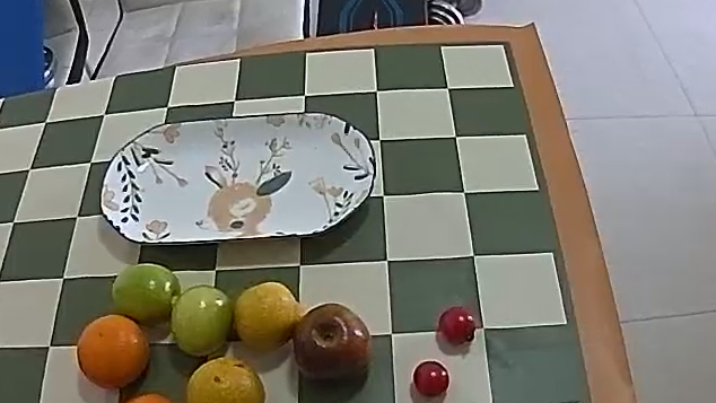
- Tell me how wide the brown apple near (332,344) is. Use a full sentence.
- The real width of the brown apple near (332,344) is roughly 6.3 centimetres.
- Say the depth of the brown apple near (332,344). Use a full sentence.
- The brown apple near (332,344) appears at a camera distance of 55.0 centimetres.
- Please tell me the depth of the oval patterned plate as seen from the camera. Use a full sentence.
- Judging by eye, the oval patterned plate is 71.0 centimetres from the camera.
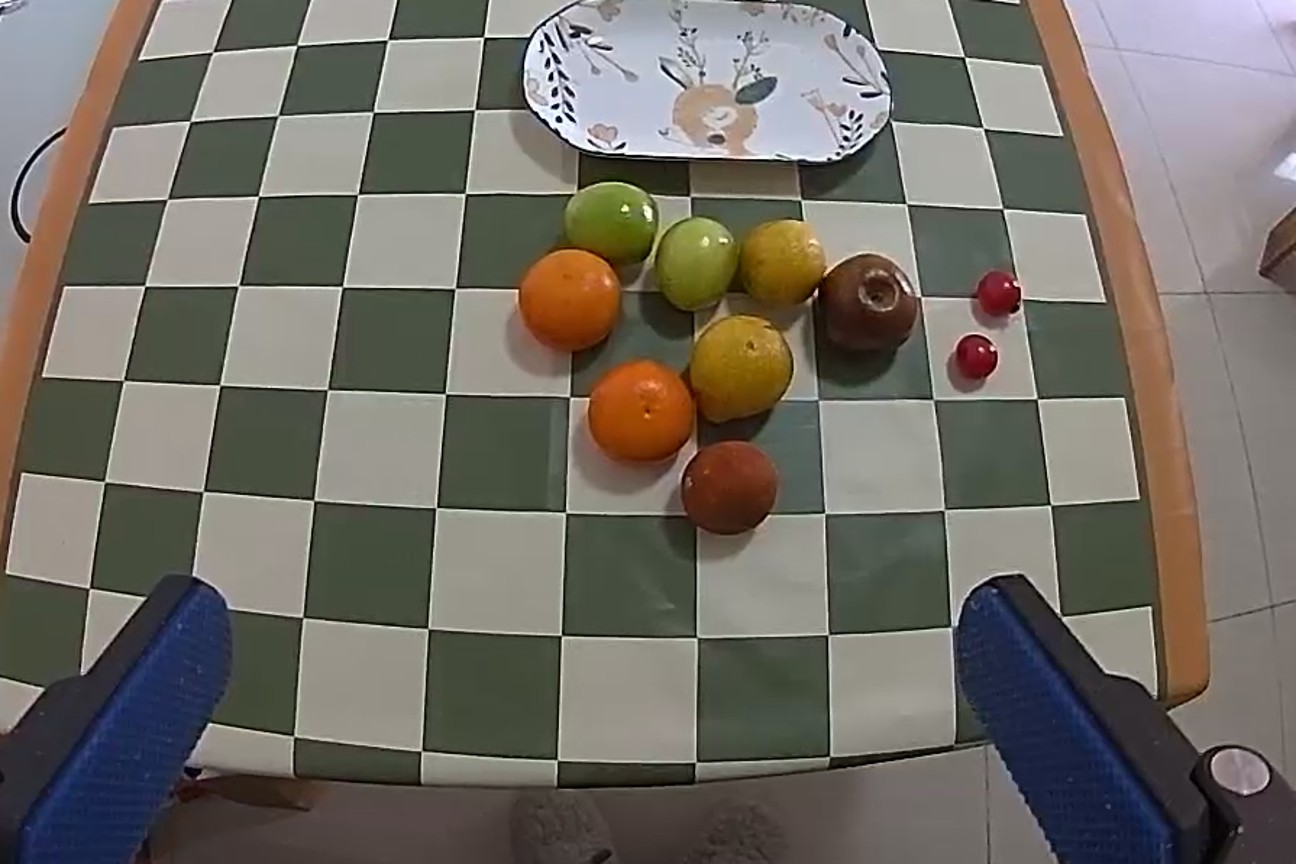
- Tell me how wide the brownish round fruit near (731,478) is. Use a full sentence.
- The real width of the brownish round fruit near (731,478) is roughly 5.6 centimetres.
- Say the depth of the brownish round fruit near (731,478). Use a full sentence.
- The brownish round fruit near (731,478) appears at a camera distance of 50.3 centimetres.
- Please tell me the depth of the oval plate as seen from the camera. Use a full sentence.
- Judging by eye, the oval plate is 67.5 centimetres from the camera.
